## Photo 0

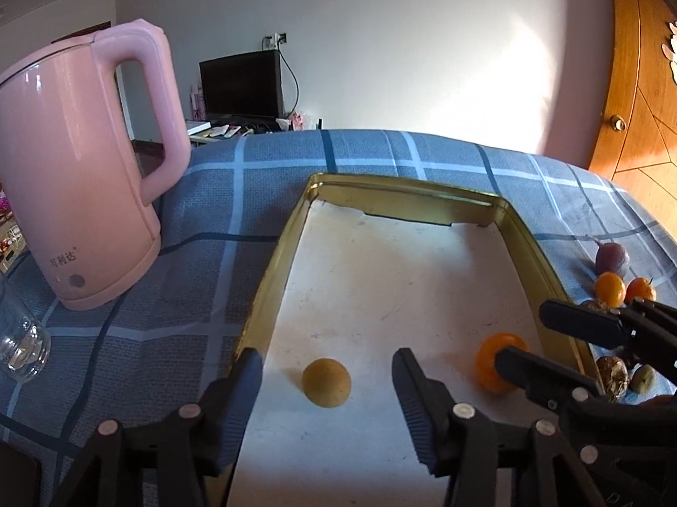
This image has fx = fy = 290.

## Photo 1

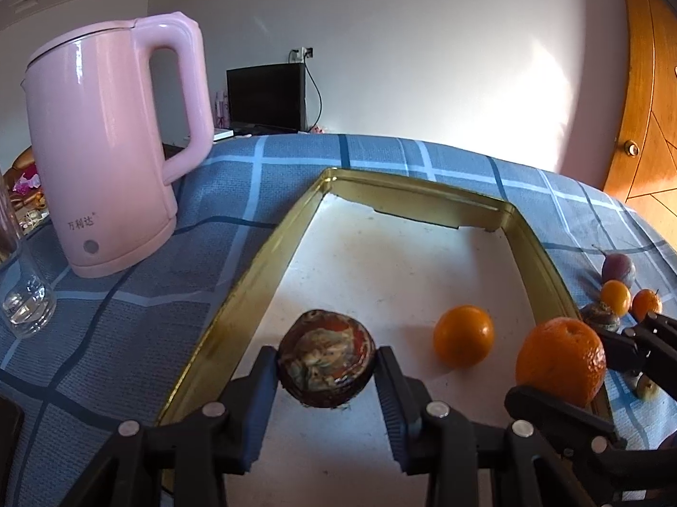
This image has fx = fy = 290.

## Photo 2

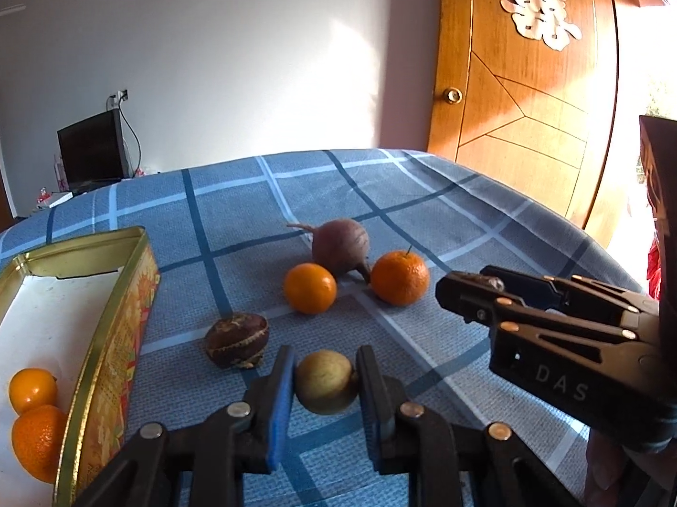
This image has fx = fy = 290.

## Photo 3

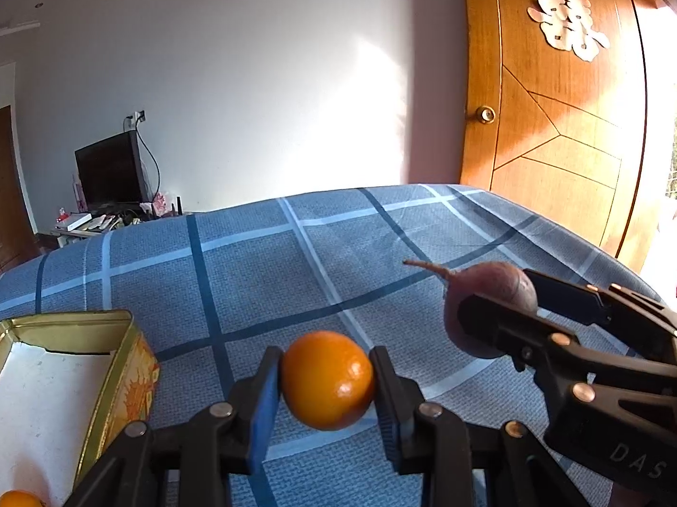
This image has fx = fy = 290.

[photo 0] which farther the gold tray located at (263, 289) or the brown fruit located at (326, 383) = gold tray
